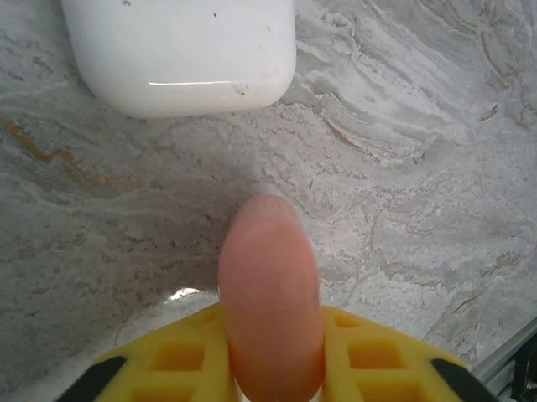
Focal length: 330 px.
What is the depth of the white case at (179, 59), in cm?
8.7
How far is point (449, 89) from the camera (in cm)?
17.4
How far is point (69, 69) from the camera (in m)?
0.077
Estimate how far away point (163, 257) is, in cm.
9.7
